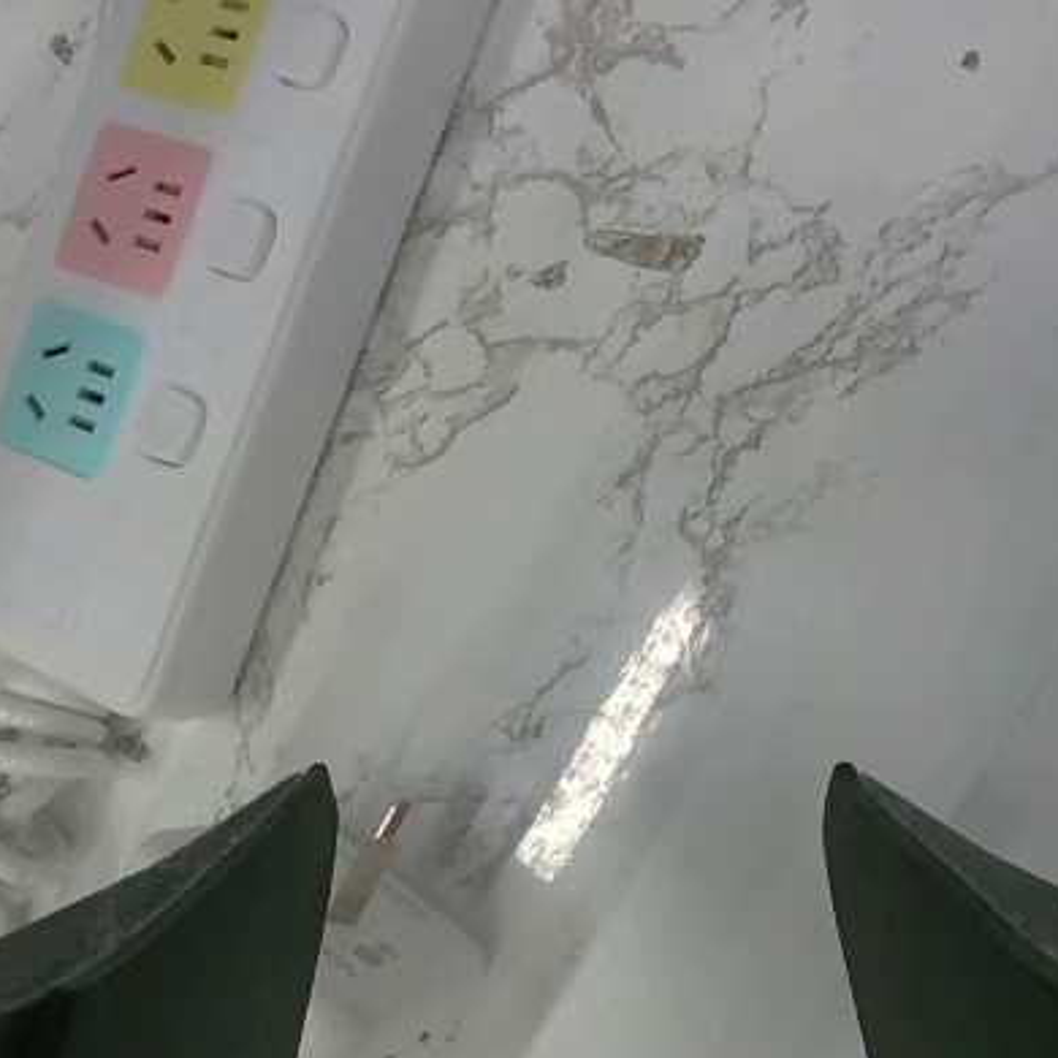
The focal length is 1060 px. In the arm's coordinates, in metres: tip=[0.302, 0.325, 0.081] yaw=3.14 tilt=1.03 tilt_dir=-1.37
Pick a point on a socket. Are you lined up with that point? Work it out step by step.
Socket: pixel (142, 188)
Spot straight below the gripper: (690, 797)
Gap right in the image ≈ -0.111 m
Gap up in the image ≈ 0.133 m
Image right, in the arm's axes = (cos(yaw), sin(yaw)) = (cos(3.14), sin(3.14)) = (-1.000, 0.002)
Image up, in the arm's axes = (-sin(yaw), cos(yaw)) = (-0.002, -1.000)
Move = gap right × image right + gap up × image up = -0.111 × (-1.000, 0.002) + 0.133 × (-0.002, -1.000) = (0.111, -0.133) m
Goal = tip + move = (0.302, 0.325) + (0.111, -0.133) = (0.413, 0.192) m
Length of the move = √(0.111² + (-0.133)²) = 0.173 m
Lined up (within 0.02 m)? 0.173 ≥ 0.02, so no
